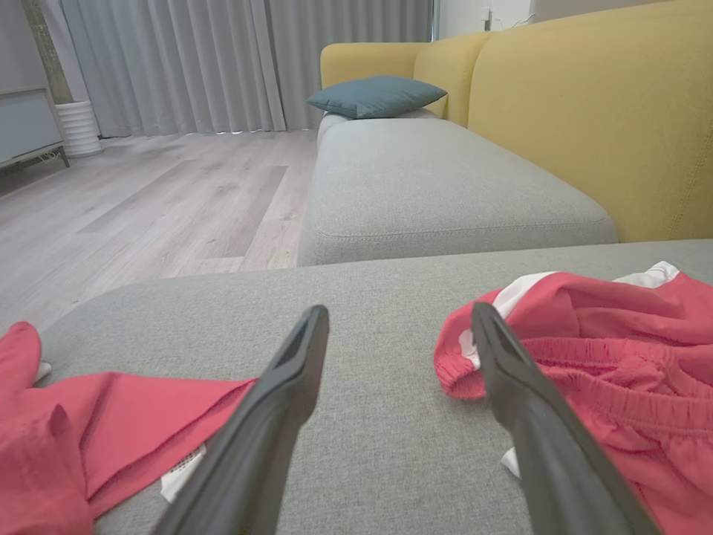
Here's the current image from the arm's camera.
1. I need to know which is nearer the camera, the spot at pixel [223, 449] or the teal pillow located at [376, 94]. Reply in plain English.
Going with the spot at pixel [223, 449].
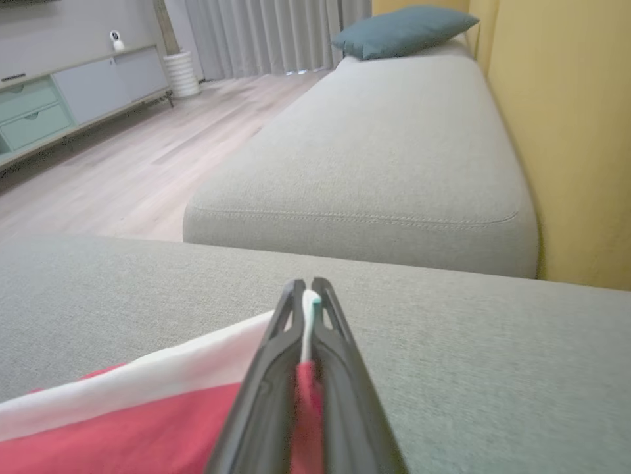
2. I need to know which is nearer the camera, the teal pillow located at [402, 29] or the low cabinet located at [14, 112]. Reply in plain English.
Going with the teal pillow.
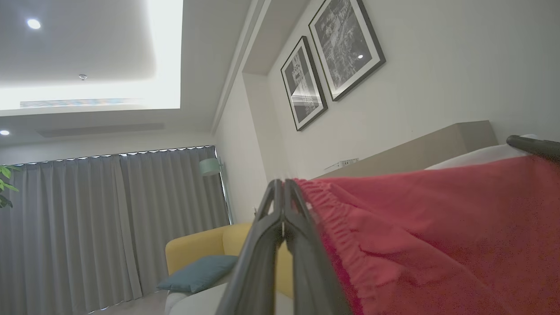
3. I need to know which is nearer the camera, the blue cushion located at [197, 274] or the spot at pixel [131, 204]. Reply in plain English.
Going with the blue cushion located at [197, 274].
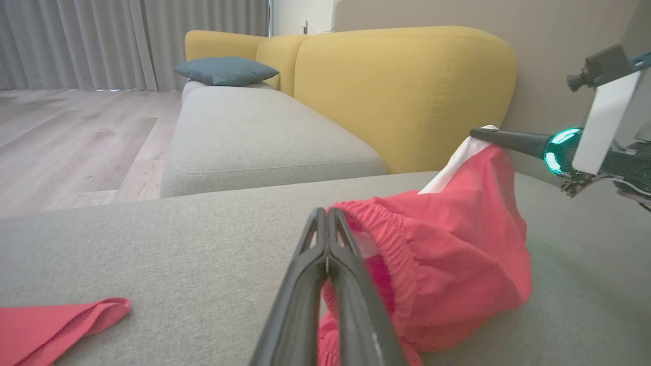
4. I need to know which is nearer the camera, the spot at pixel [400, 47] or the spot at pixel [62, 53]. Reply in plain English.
Going with the spot at pixel [400, 47].
